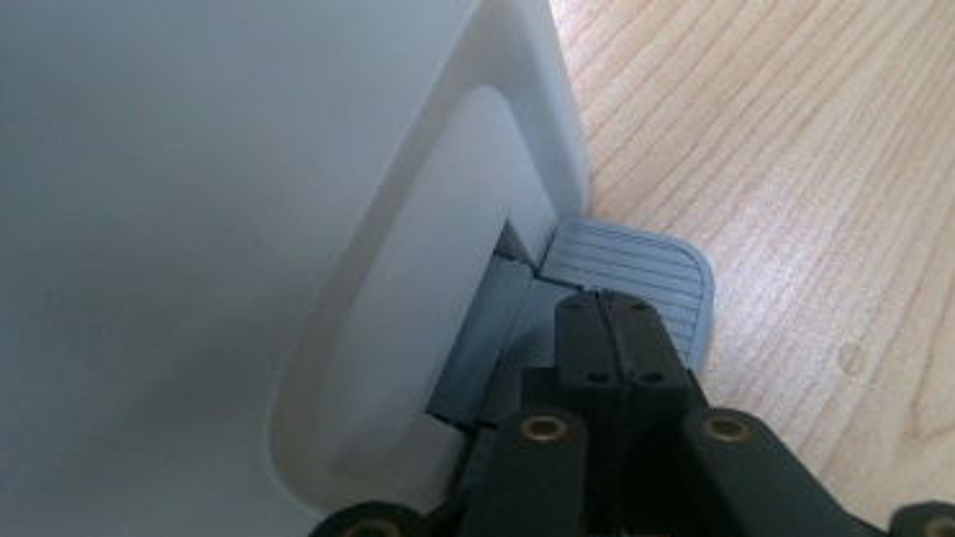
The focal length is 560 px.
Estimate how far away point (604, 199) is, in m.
0.142
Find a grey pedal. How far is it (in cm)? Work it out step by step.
Position in the image: (635, 278)
Edges: (559, 229), (712, 318)
Span in the image = sqrt((712 - 559)^2 + (318 - 229)^2) = 177 px
Real span ≈ 3.9 cm
Depth = focal length * real span / span in the image = 560 * 3.9 / 177 = 12.3 cm
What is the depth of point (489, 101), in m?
0.084
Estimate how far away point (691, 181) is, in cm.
13.8
